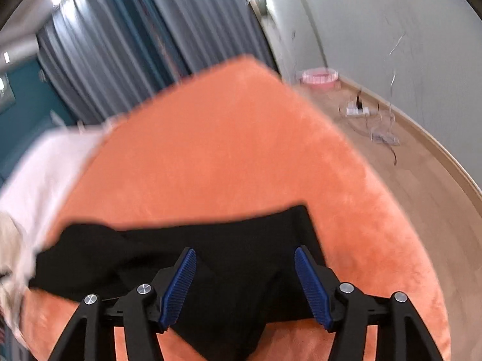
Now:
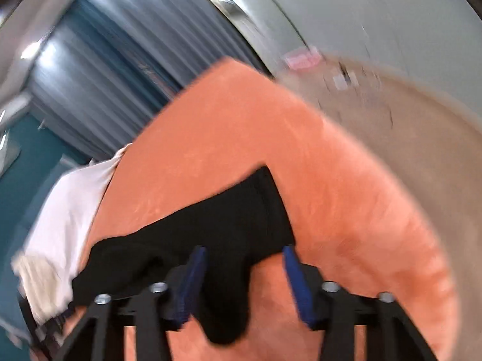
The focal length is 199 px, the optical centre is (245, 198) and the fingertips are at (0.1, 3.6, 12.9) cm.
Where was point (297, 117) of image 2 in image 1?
[324, 141]
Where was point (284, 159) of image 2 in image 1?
[305, 184]
